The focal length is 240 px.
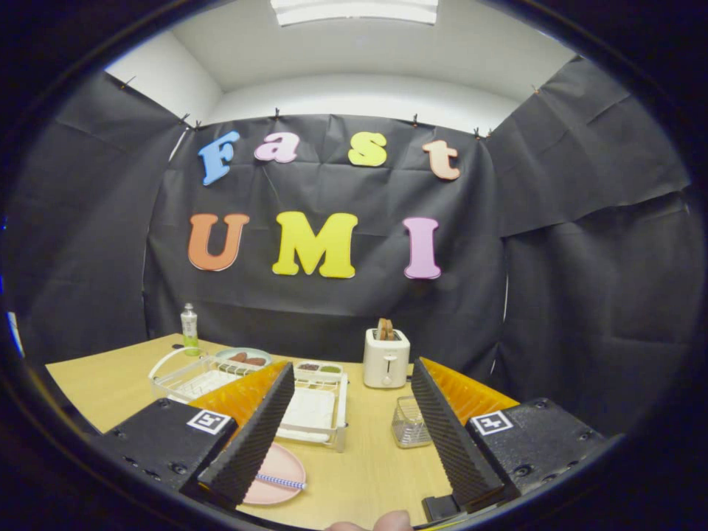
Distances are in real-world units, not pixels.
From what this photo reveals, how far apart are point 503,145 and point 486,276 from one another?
807 mm

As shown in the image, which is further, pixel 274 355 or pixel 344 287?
pixel 344 287

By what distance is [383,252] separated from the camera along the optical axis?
0.972 m

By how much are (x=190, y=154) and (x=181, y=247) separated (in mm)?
604

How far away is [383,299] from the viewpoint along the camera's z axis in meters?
0.949

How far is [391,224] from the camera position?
0.988 meters

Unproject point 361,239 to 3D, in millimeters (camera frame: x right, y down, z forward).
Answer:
(32, -123, 970)

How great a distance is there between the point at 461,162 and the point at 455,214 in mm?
369

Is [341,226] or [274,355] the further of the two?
[341,226]

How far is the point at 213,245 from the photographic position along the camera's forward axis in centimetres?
90.6

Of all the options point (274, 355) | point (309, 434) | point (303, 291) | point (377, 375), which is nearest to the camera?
point (309, 434)

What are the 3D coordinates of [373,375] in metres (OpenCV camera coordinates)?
(0.054, 0.354, 0.599)

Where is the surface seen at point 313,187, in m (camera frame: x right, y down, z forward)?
(-0.173, -0.384, 0.962)

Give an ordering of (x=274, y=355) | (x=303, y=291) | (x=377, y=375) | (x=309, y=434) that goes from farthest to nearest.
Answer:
(x=303, y=291) → (x=274, y=355) → (x=377, y=375) → (x=309, y=434)

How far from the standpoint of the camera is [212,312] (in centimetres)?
88.0

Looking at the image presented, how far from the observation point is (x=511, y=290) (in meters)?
0.900

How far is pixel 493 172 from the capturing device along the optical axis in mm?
1019

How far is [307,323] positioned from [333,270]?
267 millimetres

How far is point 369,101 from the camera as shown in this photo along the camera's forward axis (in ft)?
3.375

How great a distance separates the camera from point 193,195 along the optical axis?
0.909 m

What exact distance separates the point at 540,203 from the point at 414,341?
871 millimetres

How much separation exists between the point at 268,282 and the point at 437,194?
87.2 centimetres

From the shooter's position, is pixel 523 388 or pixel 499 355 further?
pixel 499 355
